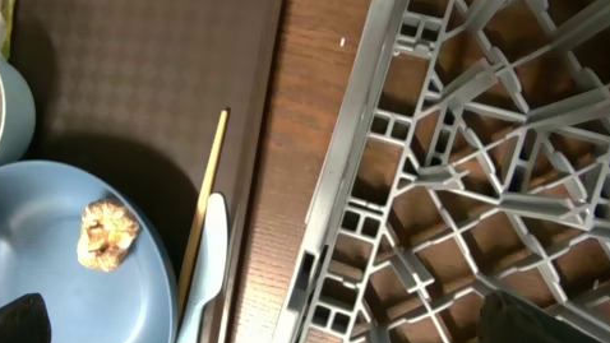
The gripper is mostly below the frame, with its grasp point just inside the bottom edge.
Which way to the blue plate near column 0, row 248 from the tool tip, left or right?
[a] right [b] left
b
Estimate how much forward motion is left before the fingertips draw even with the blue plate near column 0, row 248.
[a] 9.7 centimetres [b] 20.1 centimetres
b
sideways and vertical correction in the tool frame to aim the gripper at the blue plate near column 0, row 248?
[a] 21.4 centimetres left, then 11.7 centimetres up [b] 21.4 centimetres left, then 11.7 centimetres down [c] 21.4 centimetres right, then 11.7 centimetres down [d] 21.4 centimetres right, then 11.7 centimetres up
b
